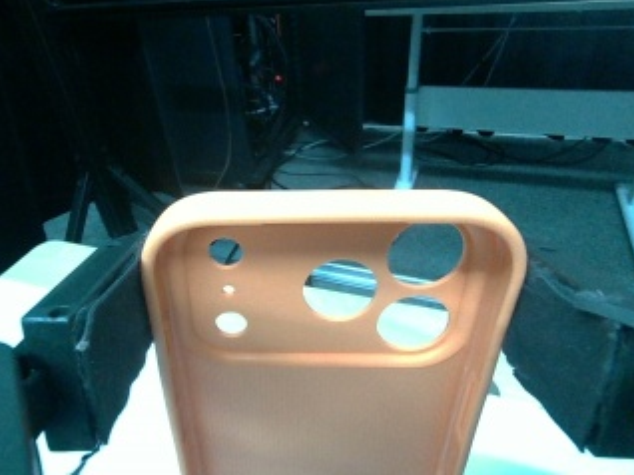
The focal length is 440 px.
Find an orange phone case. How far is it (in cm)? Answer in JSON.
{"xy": [302, 398], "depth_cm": 10.5}
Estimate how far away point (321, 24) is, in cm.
162.7
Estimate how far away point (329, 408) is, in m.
0.106
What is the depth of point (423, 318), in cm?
41.8
